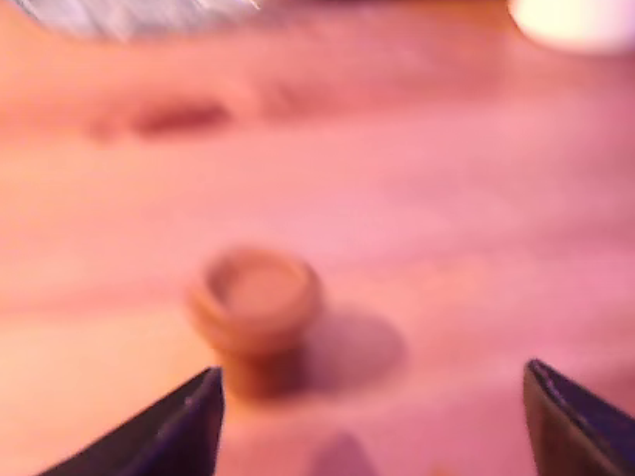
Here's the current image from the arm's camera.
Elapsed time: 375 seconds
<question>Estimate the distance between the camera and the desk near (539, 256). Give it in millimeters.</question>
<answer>The desk near (539, 256) sits about 206 mm away.</answer>
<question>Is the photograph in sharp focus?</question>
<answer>No, the photograph is noticeably blurred.</answer>
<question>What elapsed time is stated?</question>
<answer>The stated elapsed time is 375 seconds.</answer>
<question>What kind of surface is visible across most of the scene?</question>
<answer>The surface appears to be wooden, with visible grain and a dark knot.</answer>
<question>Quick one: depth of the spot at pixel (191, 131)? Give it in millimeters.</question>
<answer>Maybe 262 mm.</answer>
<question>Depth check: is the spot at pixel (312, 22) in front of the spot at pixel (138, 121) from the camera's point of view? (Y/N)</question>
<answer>N</answer>
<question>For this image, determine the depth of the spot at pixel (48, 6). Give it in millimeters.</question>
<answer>Estimated at 344 mm.</answer>
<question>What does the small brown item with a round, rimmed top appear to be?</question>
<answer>It appears to be a small knob-like or pot-like object with a wide rim and a narrower base.</answer>
